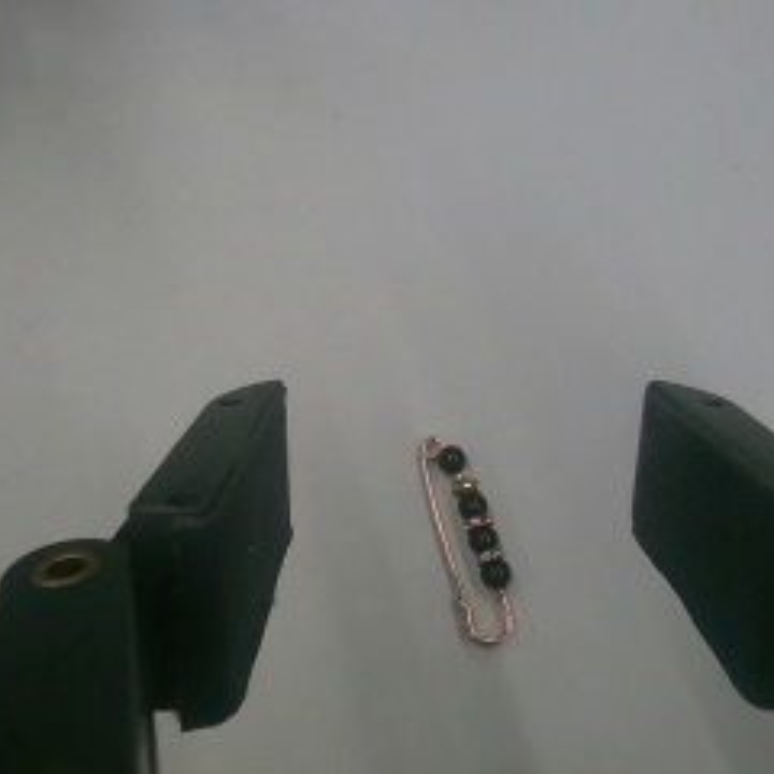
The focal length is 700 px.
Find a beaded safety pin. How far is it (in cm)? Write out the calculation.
Location: (433, 453)
Edge pixels: (433, 436), (502, 644)
Size in the image = √((502 - 433)² + (644 - 436)²) = 219 px
True size ≈ 5.5 cm
Distance from the camera = focal length × true size / size in the image = 700 × 5.5 / 219 = 17.6 cm
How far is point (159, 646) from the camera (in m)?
0.07
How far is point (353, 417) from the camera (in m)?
0.19
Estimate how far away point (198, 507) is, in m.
0.07
